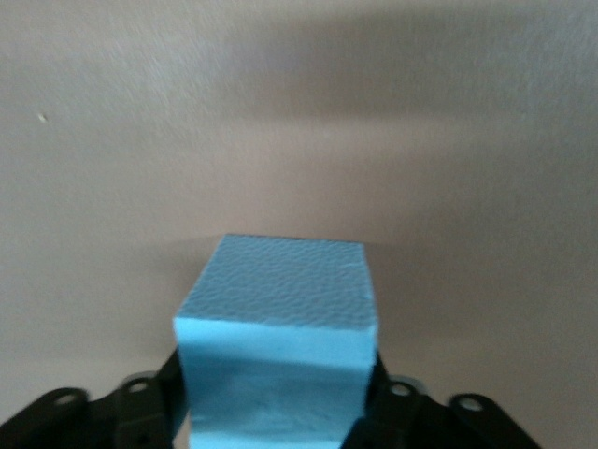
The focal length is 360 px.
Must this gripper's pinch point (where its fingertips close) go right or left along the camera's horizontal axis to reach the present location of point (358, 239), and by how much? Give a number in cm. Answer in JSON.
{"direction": "right", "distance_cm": 3.4}

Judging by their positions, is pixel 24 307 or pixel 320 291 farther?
pixel 24 307

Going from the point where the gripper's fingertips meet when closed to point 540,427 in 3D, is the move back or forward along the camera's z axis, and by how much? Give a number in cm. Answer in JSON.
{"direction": "forward", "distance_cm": 2.5}

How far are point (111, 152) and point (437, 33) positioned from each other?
0.13 metres

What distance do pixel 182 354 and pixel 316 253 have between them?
2.38 inches

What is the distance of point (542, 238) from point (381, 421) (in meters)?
0.10

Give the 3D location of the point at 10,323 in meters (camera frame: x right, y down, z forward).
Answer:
(-0.146, 0.048, 0.181)

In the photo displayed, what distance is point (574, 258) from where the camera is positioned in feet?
0.49

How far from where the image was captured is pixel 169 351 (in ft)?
0.60

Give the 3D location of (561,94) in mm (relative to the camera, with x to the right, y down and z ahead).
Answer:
(91, -47, 125)

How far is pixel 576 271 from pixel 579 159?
50 millimetres

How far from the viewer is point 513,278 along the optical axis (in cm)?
15.5

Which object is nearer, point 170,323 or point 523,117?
point 523,117

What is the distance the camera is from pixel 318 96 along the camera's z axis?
130mm

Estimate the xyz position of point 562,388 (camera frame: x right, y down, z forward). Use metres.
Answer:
(0.129, 0.079, 0.178)

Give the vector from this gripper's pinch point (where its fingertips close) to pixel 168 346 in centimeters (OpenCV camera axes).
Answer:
(-5.7, -0.3, 1.7)

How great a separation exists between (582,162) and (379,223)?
0.08 m

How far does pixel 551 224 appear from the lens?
144 millimetres

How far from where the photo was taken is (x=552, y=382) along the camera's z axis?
17.7 cm

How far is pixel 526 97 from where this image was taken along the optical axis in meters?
0.13

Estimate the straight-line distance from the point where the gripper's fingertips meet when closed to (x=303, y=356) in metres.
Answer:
0.06

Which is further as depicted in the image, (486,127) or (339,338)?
(486,127)

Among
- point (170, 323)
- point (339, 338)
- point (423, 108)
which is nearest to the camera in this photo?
point (339, 338)

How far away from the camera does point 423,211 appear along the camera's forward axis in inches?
5.72

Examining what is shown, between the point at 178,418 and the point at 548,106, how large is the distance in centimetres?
17.3

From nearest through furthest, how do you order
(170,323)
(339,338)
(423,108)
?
(339,338) → (423,108) → (170,323)

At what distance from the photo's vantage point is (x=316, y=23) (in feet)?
0.40
